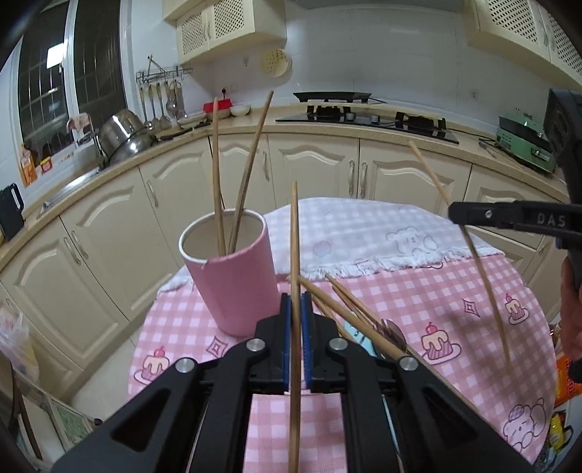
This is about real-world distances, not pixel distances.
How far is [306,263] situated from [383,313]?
0.120 meters

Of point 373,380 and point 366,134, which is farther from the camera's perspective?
point 366,134

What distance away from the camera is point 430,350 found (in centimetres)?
18.0

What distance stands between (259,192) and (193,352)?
0.990 metres

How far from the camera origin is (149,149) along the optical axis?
2.831 feet

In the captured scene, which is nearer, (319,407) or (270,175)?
(319,407)

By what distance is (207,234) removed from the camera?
0.214 metres

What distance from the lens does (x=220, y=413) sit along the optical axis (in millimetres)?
46

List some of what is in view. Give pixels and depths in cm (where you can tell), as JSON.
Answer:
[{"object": "single chopstick", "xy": [294, 247]}, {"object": "table", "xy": [458, 291], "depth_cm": 23.2}]

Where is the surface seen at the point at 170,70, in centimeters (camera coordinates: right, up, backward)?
(-87.7, 121.6, -115.3)

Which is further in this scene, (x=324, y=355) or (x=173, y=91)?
(x=173, y=91)

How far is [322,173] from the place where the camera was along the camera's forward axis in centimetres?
88.3

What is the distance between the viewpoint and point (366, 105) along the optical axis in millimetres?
762

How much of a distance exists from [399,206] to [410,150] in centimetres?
37.4

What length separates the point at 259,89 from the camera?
137.6cm

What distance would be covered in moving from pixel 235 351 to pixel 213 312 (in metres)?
0.145

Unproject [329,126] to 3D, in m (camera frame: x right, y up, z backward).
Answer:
(0.137, 0.396, -0.743)

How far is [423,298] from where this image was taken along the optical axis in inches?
9.26
